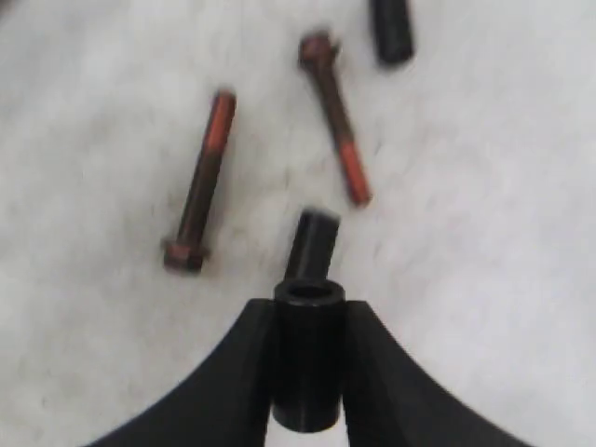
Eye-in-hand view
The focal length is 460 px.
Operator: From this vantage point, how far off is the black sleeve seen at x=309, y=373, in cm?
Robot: It's 10.5 centimeters away.
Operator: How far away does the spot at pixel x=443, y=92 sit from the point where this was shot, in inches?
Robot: Roughly 11.2 inches from the viewpoint.
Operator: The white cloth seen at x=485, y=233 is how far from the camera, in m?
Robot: Its depth is about 0.273 meters.
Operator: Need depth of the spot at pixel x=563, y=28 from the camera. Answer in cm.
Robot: The camera is 32.2 centimeters from the spot at pixel x=563, y=28.
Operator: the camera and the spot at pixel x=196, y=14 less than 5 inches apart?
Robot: No
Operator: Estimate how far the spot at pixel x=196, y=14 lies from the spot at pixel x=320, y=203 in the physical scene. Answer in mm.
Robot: ~123 millimeters
